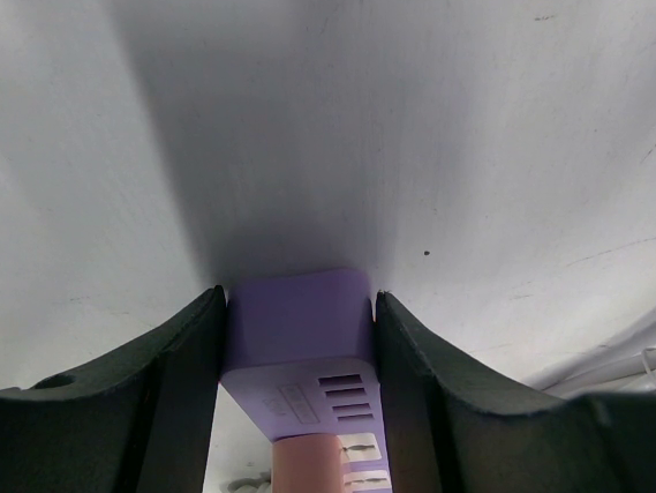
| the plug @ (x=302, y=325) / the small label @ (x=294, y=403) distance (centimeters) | 3.2 |
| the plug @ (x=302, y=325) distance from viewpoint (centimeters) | 13.2 |
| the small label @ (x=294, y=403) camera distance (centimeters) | 14.6 |
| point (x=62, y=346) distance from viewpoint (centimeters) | 16.8 |
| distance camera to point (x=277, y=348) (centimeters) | 13.0 |
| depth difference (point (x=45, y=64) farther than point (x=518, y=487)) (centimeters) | 4.1 |
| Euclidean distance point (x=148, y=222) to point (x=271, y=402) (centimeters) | 6.8 |
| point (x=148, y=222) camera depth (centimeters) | 12.5 |
